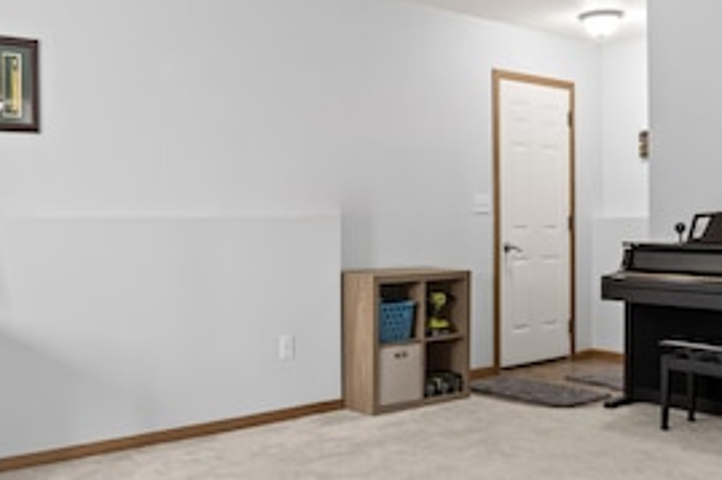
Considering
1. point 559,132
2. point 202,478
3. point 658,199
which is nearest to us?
point 202,478

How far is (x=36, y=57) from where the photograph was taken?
3874 millimetres

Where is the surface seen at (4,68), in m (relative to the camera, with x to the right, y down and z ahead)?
(-1.62, -0.78, 3.77)

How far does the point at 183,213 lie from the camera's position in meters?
4.43

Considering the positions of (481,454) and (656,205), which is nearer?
(481,454)

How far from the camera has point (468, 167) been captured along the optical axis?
595cm

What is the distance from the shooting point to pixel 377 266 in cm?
544

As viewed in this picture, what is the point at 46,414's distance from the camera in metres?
3.82

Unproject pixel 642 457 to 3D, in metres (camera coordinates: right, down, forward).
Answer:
(1.28, 1.00, 4.07)

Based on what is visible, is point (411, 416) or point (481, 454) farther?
point (411, 416)

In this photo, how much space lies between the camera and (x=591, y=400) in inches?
207

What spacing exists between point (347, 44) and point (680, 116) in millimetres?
2056

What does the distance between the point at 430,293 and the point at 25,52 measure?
2.79m

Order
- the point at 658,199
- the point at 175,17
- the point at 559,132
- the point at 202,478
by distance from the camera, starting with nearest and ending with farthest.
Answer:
the point at 202,478 < the point at 175,17 < the point at 658,199 < the point at 559,132

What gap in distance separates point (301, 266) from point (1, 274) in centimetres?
167

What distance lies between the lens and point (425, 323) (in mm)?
5222

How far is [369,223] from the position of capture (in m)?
5.37

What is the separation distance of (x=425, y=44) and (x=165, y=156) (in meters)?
2.11

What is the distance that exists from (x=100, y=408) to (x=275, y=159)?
169cm

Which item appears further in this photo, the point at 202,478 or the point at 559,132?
the point at 559,132

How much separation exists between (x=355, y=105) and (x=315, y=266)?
1080 mm

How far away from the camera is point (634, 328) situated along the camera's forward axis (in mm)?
5230

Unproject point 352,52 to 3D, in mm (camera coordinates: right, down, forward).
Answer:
(-63, -1143, 5228)
